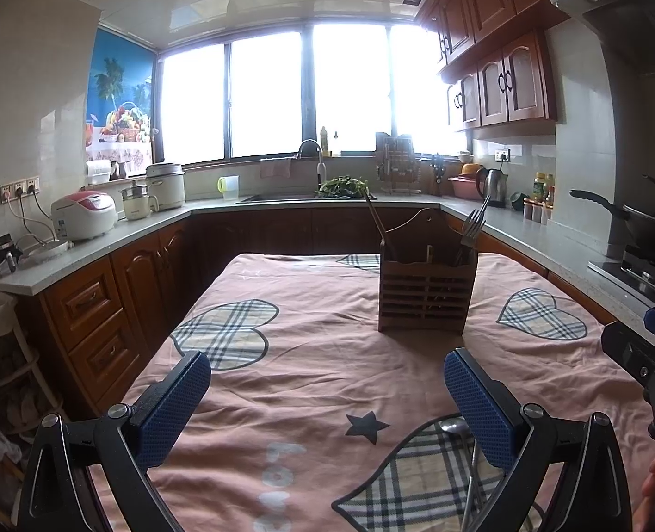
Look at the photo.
[request] Which is nearer in depth, the surface at (424, 61) or the wooden slatted utensil holder at (424, 289)?
[reply] the wooden slatted utensil holder at (424, 289)
[request] Which is nearer in depth, the pink tablecloth at (301, 382) or the surface at (151, 393)?
[reply] the surface at (151, 393)
[request] Which is nearer in depth, the surface at (446, 155) or the surface at (264, 217)?
[reply] the surface at (264, 217)
[request] Which is nearer in depth, the surface at (432, 94) or the surface at (143, 192)?
[reply] the surface at (143, 192)
[request] Straight-line distance, the wooden slatted utensil holder at (424, 289) to the surface at (446, 155) in m?
[reply] 1.99 meters
